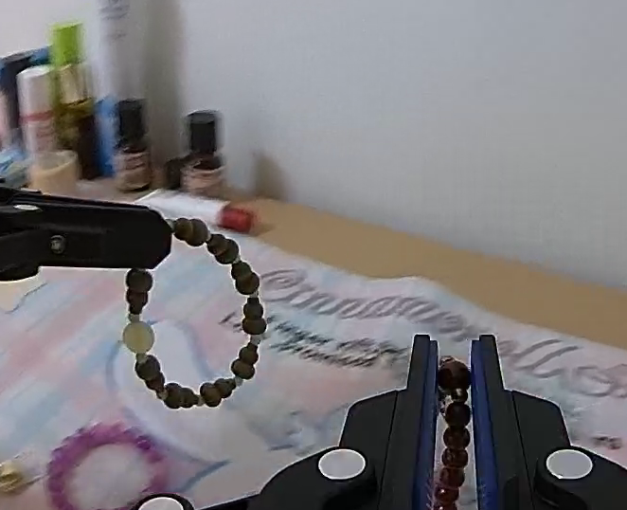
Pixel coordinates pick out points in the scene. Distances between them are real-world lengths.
Straight-line distance, the spot at pixel x=349, y=480 to the spot at pixel x=588, y=309? Roughly is fine. 392 millimeters.
Is the spot at pixel x=349, y=480 more remote from the camera than the spot at pixel x=27, y=483? No.
What is the distance between the camera and the spot at pixel x=403, y=472? Roughly is fine. 81 millimeters.
Depth to the spot at pixel x=588, y=309, please. Roughly is fine. 412 millimeters.
What's the distance from my viewpoint to the spot at pixel x=301, y=395? Roughly is fine. 340 millimeters.
What's the distance to the spot at pixel x=455, y=46 from the camera position? Roughly is fine. 420 millimeters.
From this vantage point, how far off is the spot at pixel x=417, y=306? Roughly is fine. 388 millimeters.
The spot at pixel x=417, y=306 and the spot at pixel x=27, y=483: distance? Roughly is fine. 272 millimeters.
